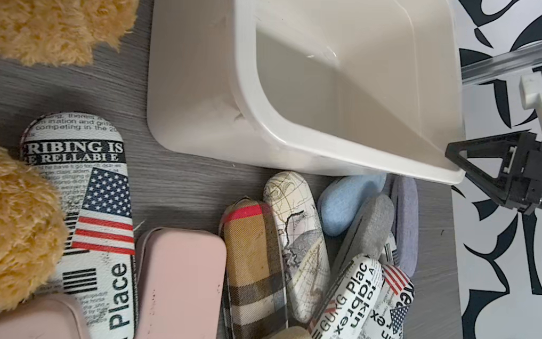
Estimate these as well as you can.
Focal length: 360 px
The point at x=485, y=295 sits 76 cm from the camera.
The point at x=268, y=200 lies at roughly 38 cm from the camera.
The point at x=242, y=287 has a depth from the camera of 33 cm.
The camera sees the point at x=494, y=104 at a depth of 78 cm.
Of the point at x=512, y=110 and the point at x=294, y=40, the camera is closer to the point at x=294, y=40.
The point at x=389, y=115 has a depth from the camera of 45 cm.
